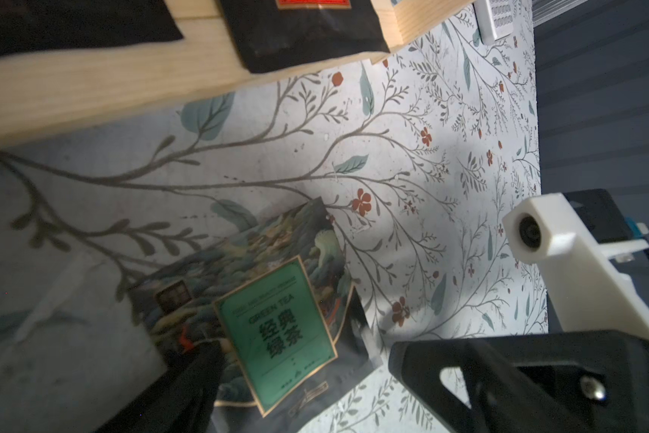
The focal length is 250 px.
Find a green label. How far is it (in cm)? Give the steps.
Location: (272, 320)
Endpoints: (256, 279), (300, 382)
Size in the image = √((300 − 256)² + (382 − 279)²) = 112 px
Real size ≈ 4.9 cm
Depth = focal length × real size ÷ size in the image = 250 × 4.9 ÷ 112 = 10.9 cm
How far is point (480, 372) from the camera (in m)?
0.084
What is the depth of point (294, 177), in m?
0.126
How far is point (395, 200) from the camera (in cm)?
17.6
